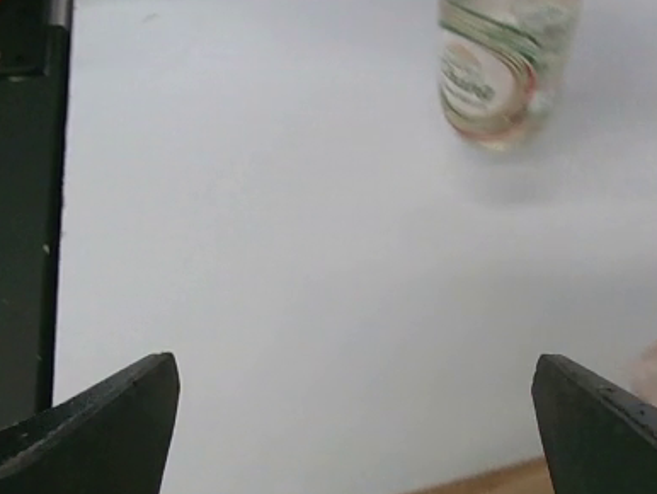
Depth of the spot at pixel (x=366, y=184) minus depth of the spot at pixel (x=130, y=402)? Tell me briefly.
Looks like 33.2 cm.
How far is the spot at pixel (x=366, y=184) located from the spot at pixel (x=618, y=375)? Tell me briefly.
approx 20.2 cm
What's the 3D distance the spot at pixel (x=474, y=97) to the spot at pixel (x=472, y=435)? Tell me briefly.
I get 19.6 cm.
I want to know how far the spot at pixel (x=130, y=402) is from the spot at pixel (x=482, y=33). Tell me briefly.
~24.8 cm
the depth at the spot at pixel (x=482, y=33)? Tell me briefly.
Approximately 30.6 cm.
